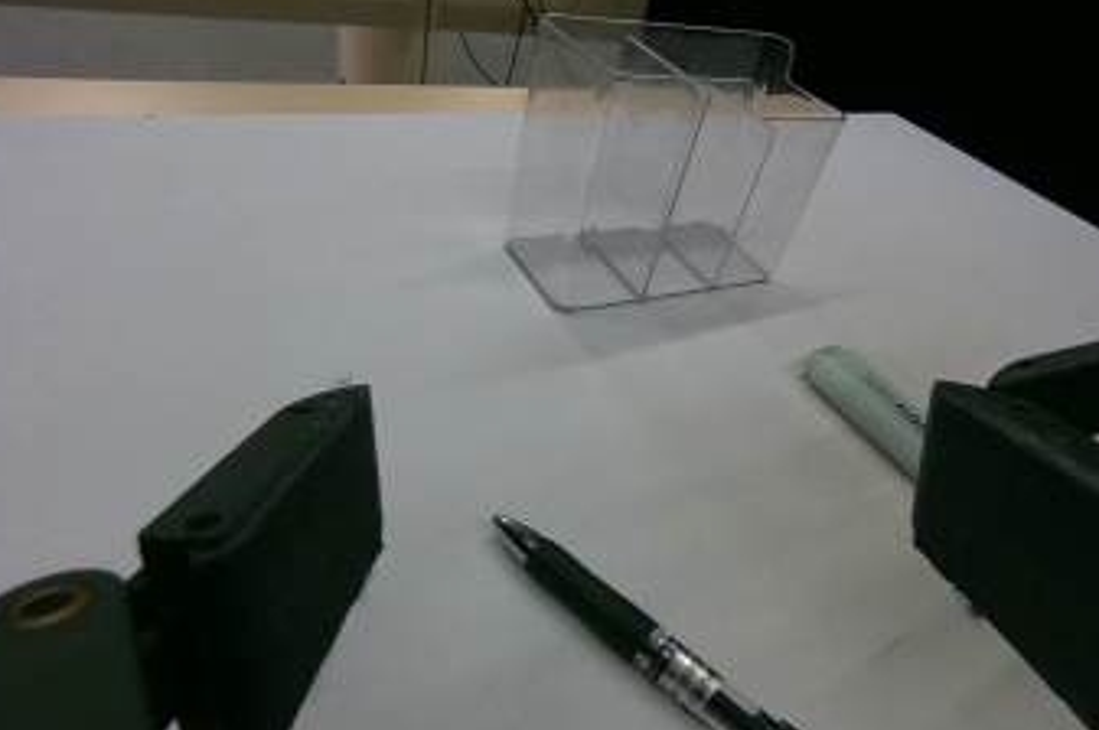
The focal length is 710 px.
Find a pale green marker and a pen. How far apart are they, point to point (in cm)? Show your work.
Pale green marker: pixel (862, 408), depth ≈ 27.6 cm
Pen: pixel (637, 643), depth ≈ 18.1 cm
Gap across the image ≈ 10.9 cm
Depth gap = 27.6 - 18.1 = 9.5 cm
Straight-line distance = sqrt(gap across the image^2 + depth gap^2) = sqrt(10.9^2 + 9.5^2) = 14.5 cm
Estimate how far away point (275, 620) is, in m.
0.07
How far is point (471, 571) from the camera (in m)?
0.19
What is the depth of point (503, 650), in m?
0.18
